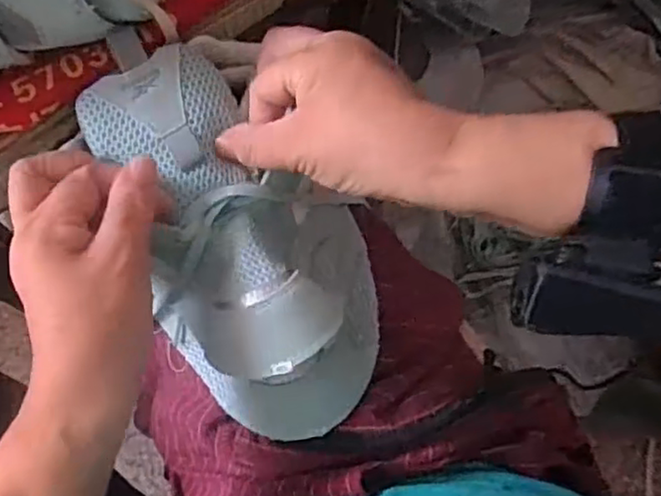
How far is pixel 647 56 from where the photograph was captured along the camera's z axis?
90.3cm

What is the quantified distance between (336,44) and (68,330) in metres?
0.181

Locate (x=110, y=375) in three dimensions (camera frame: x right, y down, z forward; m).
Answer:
(-0.096, 0.056, 0.278)

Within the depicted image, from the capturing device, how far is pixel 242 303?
324mm

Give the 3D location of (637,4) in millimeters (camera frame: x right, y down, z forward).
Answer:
(384, -312, 908)

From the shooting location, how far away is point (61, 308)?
10.85 inches

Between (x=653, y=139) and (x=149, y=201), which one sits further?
(x=149, y=201)

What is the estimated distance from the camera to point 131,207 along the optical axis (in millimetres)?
300

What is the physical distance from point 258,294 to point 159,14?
18.0 centimetres

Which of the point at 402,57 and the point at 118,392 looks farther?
the point at 402,57

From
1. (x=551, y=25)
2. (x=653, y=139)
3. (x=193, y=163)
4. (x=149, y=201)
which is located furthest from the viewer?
(x=551, y=25)

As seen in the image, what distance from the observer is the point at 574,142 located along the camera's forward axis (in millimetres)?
283

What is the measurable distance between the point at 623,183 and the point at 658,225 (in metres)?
0.023

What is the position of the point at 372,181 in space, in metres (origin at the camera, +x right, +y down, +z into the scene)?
(0.017, -0.030, 0.305)

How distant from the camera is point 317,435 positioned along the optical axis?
35.8 centimetres

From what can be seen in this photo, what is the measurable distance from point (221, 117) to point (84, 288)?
0.429 ft

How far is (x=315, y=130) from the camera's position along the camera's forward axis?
31.5 centimetres

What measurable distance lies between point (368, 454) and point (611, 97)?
0.710 m

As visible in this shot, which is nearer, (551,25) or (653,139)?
(653,139)

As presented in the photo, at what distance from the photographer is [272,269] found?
0.325 meters

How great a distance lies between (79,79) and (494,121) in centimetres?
22.8

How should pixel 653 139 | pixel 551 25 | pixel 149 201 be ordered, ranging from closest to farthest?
pixel 653 139 < pixel 149 201 < pixel 551 25

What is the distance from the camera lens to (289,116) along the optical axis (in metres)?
0.322
